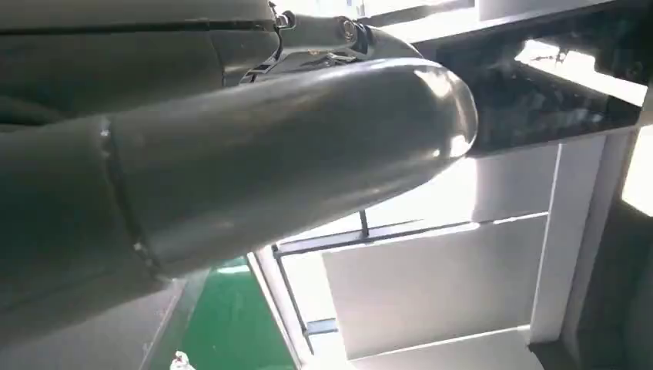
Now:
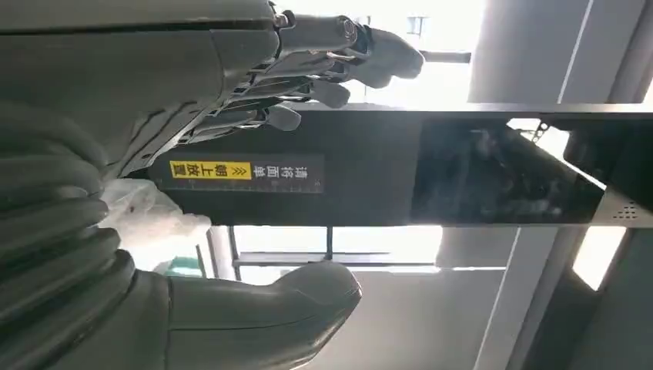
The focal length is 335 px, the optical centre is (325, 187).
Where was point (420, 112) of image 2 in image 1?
[430, 41]
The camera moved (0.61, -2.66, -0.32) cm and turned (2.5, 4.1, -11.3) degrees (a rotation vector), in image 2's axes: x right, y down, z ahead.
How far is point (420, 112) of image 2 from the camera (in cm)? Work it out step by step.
Same point in image 1: (430, 41)
Lens distortion: small
Without the rotation = (430, 41) rotated by (-2.5, -4.1, 11.3) degrees = (427, 81)
Parallax in y = 81 - 112 = -31 px
Pixels from centre = 81 - 187 = -106 px
Depth = (focal length · move down - pixels from centre · move ahead) / parallax = (335 · (-2.66) - (-106) · (-0.32)) / (-31) = (-891.1 - 33.92) / (-31) = -925.02 / (-31) = 29.8 cm
